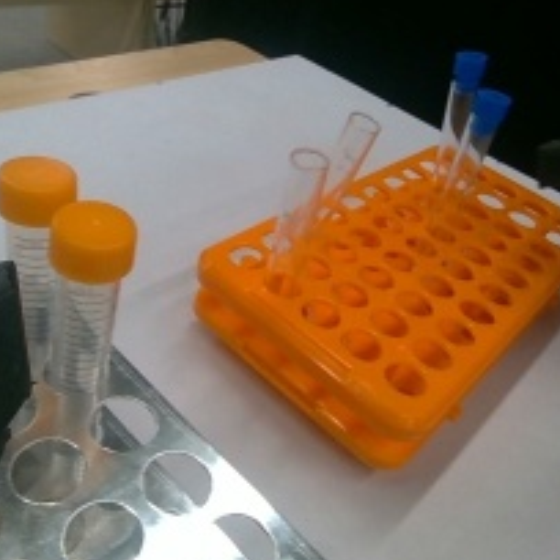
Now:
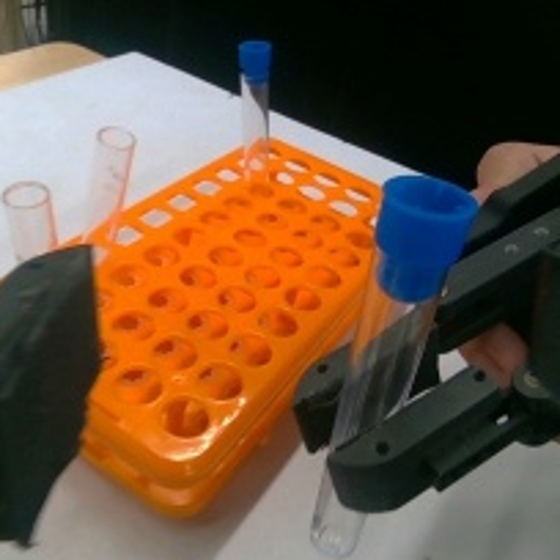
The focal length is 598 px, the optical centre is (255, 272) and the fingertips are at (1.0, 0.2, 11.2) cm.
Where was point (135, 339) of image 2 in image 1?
[353, 305]
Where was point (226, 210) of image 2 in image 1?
[415, 205]
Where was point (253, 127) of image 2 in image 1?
[445, 136]
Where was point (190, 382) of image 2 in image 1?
[407, 350]
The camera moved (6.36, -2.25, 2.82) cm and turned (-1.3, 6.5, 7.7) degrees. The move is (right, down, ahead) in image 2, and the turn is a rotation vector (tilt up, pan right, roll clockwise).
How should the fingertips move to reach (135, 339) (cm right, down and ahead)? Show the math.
Same point in image 1: (353, 305)
Lens distortion: small
Without the rotation = (353, 305) rotated by (1.3, -6.5, -7.7) degrees = (287, 282)
Parallax in x = 287 - 135 = 152 px
Pixels from centre = 287 - 255 = 32 px
Depth = (focal length · move right - pixels from centre · move ahead) / parallax = (598 · 6.36 - 32 · 2.82) / 152 = (3803.28 - 90.24) / 152 = 3713.04 / 152 = 24.4 cm
Right of the camera = (x - centre x) · depth / focal length = (135 - 255) · 24.4 / 598 = -4.9 cm
Down from the camera = (y - centre y) · depth / focal length = (339 - 272) · 24.4 / 598 = 2.7 cm
From the fingertips = (right, down, depth) - fingertips = (-4.9, 2.7, 24.4) - (1.0, 0.2, 11.2) = (-5.9, 2.5, 13.2) cm
Between the fingers? no
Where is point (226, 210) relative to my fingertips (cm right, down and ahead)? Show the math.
Same point in image 1: (415, 205)
Lens distortion: small
Without the rotation = (415, 205) rotated by (1.3, -6.5, -7.7) degrees = (334, 177)
Parallax in x = 334 - 226 = 108 px
Pixels from centre = 334 - 255 = 79 px
Depth = (focal length · move right - pixels from centre · move ahead) / parallax = (598 · 6.36 - 79 · 2.82) / 108 = (3803.28 - 222.78) / 108 = 3580.5 / 108 = 33.2 cm
Right of the camera = (x - centre x) · depth / focal length = (226 - 255) · 33.2 / 598 = -1.6 cm
Down from the camera = (y - centre y) · depth / focal length = (210 - 272) · 33.2 / 598 = -3.4 cm
From the fingertips = (right, down, depth) - fingertips = (-1.6, -3.4, 33.2) - (1.0, 0.2, 11.2) = (-2.6, -3.6, 22.0) cm
Between the fingers? no
